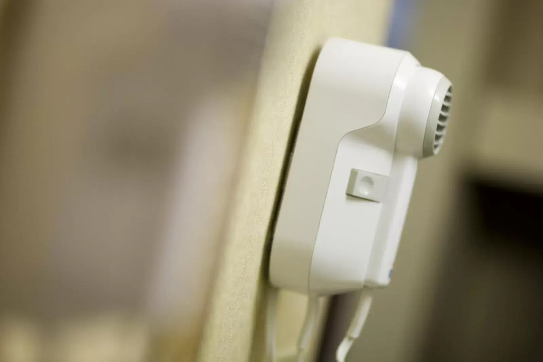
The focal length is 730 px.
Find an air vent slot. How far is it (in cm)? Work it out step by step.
Location: (443, 119)
Opposite edges: (435, 151), (450, 86)
Apparent span = √((450 − 435)² + (151 − 86)²) = 67 px
Actual span ≈ 4.9 cm
Distance = focal length × actual span ÷ apparent span = 730 × 4.9 ÷ 67 = 53.4 cm
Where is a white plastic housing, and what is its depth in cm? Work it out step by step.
Location: (354, 162)
Opposite edges: (315, 292), (391, 49)
Apparent span = √((391 − 315)² + (292 − 49)²) = 255 px
Actual span ≈ 18.0 cm
Distance = focal length × actual span ÷ apparent span = 730 × 18.0 ÷ 255 = 51.5 cm
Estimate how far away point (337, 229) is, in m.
0.52
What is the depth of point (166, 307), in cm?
36.4
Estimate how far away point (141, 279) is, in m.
0.35
